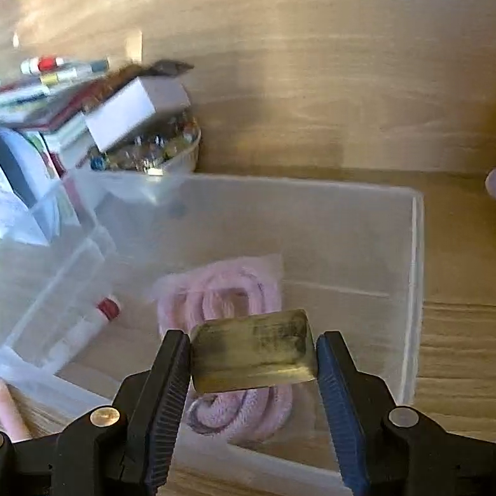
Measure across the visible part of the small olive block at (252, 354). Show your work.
Actual size ≈ 2.3 cm
Endpoints: (247, 316), (257, 388)
Size in pixels = sqrt((257 - 247)^2 + (388 - 316)^2) = 73 px
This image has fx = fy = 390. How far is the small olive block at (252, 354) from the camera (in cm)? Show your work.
Depth = focal length * actual size / size in pixels = 390 * 2.3 / 73 = 12.3 cm
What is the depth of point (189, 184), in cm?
25.1
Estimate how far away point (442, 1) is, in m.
0.236
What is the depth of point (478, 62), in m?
0.258
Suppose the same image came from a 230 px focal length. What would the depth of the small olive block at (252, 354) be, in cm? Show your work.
Depth = focal length * actual size / size in pixels = 230 * 2.3 / 73 = 7.2 cm
